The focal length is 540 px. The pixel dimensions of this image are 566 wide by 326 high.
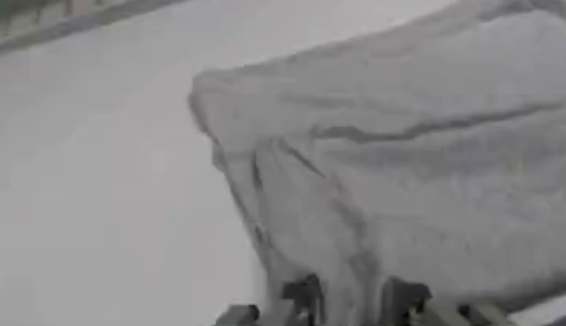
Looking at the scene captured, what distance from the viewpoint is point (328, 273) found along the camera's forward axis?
0.759 feet

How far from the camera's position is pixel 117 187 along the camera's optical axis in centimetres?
38.2

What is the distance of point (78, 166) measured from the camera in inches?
16.53

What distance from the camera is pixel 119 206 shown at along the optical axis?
0.363 m

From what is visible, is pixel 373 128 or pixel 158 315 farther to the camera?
pixel 373 128

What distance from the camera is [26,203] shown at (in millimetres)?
394

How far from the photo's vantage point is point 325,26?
52.5 centimetres

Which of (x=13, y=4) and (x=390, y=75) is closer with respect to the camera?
(x=390, y=75)

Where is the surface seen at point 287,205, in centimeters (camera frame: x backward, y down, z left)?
(-28.1, 2.2, -0.3)

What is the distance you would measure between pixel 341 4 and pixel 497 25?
0.185 meters

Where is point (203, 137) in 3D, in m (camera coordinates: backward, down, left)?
(-0.409, -0.020, 0.059)

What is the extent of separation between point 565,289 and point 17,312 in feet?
0.918

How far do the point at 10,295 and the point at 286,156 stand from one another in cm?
17.7

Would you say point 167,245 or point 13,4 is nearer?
point 167,245

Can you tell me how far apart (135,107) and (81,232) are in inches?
6.27

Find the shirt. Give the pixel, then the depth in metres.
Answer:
(531, 148), 0.282 metres

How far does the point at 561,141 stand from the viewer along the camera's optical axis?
279mm

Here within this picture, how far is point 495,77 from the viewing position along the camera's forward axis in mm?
372
